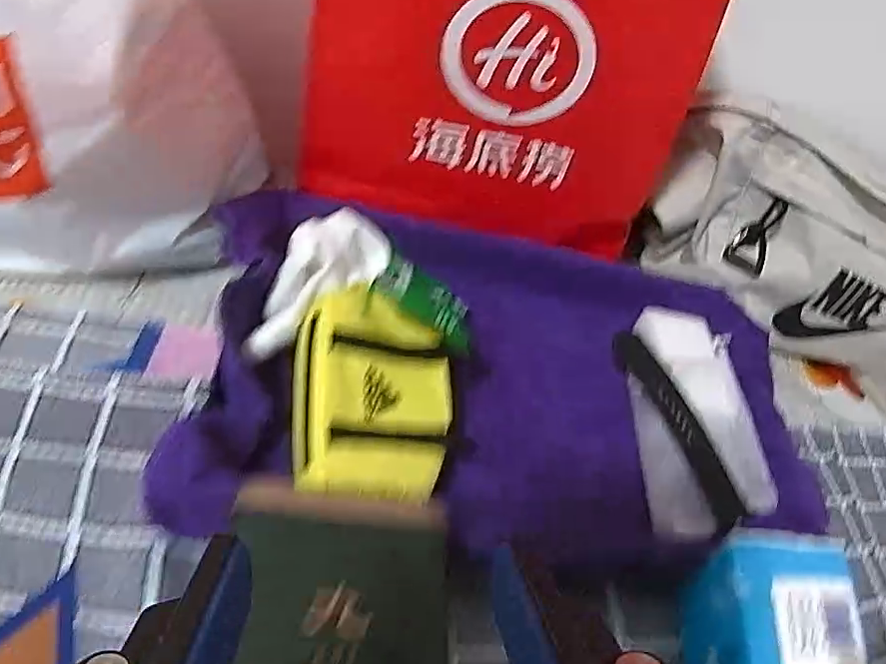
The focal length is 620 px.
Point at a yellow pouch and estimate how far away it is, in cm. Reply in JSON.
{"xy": [372, 379], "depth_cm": 29.1}
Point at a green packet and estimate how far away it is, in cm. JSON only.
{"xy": [422, 299], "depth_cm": 30.8}
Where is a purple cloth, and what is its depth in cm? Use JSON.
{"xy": [543, 469], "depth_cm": 31.0}
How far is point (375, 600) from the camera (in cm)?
19.5
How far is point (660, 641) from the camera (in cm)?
26.2
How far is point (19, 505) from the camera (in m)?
0.25
